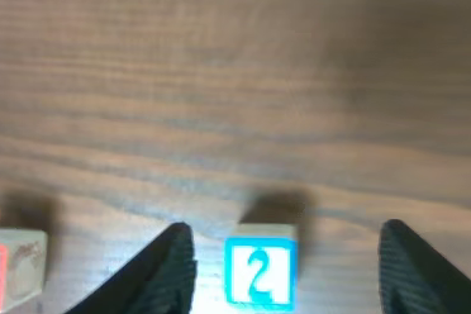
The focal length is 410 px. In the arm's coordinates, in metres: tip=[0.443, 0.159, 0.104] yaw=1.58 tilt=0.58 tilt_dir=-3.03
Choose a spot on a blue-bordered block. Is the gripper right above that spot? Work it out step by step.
Blue-bordered block: pixel (261, 247)
Going straight down, the gripper lands at: (296, 205)
Offset right in the picture ≈ -0.013 m
Offset up in the picture ≈ -0.015 m
Picture right, in the arm's axes = (cos(yaw), sin(yaw)) = (cos(1.58), sin(1.58)) = (-0.009, 1.000)
Picture up, in the arm's axes = (-sin(yaw), cos(yaw)) = (-1.000, -0.009)
Move = offset right * picture right + offset up * picture up = -0.013 * (-0.009, 1.000) + (-0.015) * (-1.000, -0.009) = (0.015, -0.013) m
Goal = tip + move = (0.443, 0.159) + (0.015, -0.013) = (0.458, 0.146) m
Length of the move = sqrt(0.015^2 + (-0.013)^2) = 0.01985 m
Lined up (within 0.02 m)? 0.01985 < 0.02, so yes
